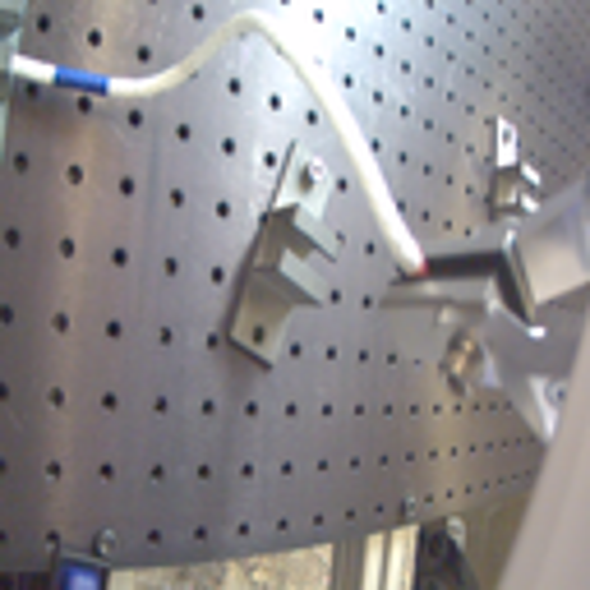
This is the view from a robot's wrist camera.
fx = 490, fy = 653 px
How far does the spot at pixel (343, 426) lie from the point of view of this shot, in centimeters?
27.9 centimeters.
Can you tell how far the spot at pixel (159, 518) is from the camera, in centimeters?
The spot at pixel (159, 518) sits about 21.6 centimeters away.
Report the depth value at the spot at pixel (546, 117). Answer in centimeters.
42.9 centimeters, roughly.
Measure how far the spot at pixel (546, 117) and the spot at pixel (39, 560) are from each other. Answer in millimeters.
I get 491 millimeters.
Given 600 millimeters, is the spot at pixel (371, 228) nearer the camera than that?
Yes
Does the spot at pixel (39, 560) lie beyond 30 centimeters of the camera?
No
